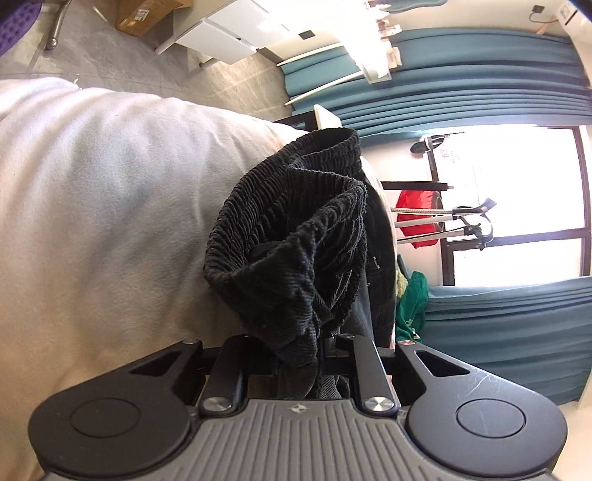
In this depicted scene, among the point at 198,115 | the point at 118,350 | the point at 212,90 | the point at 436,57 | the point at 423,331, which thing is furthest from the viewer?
the point at 423,331

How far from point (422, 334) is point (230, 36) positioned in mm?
2254

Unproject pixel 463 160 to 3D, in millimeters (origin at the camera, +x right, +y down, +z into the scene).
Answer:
(1275, -743, 1750)

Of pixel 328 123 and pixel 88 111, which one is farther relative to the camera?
pixel 328 123

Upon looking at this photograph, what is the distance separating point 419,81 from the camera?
1510 millimetres

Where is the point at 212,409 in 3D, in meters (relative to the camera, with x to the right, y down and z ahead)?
(-0.021, 0.038, 0.057)

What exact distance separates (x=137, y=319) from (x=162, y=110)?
161 millimetres

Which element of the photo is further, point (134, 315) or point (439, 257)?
point (439, 257)

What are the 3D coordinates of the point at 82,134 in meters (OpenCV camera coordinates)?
(-0.133, -0.074, 0.116)

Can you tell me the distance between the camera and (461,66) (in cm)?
132.9

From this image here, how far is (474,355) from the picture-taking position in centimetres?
177.0

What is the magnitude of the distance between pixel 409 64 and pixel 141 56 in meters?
1.71

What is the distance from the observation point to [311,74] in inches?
69.31

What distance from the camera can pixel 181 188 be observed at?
16.8 cm

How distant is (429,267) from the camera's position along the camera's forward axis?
192.4 centimetres

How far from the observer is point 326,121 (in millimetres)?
1235

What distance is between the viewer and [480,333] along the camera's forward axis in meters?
1.73

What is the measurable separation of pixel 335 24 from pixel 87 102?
4.067 ft

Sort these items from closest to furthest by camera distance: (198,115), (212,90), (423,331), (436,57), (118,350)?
(118,350) < (198,115) < (212,90) < (436,57) < (423,331)

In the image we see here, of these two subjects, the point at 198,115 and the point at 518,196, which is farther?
the point at 518,196

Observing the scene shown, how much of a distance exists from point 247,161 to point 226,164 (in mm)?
30

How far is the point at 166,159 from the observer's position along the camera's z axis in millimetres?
162

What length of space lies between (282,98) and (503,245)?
204.4 cm
